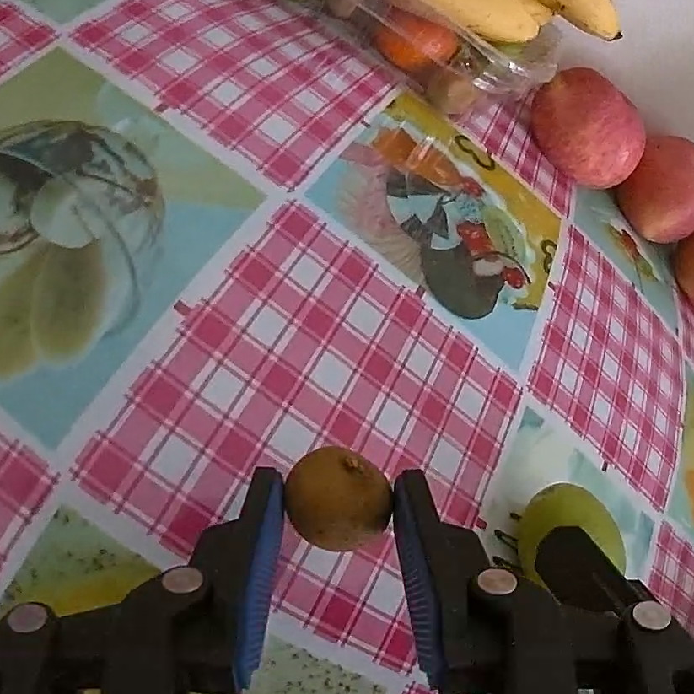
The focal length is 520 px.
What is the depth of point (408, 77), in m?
0.25
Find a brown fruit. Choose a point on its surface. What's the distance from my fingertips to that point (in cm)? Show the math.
Where the fingertips would meet: pixel (331, 481), depth ≈ 13.1 cm
Brown fruit: pixel (339, 500), depth ≈ 11.3 cm
Ahead = object depth − fingertip depth = 11.3 − 13.1 = -1.8 cm
Right of the fingertips ≈ 0.2 cm
Down from the fingertips ≈ 0.0 cm
Straight-line distance = √(ahead² + right² + down²) = √((-1.8)² + 0.2² + 0.0²) = 1.8 cm
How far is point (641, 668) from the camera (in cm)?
5.2
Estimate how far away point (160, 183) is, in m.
0.17
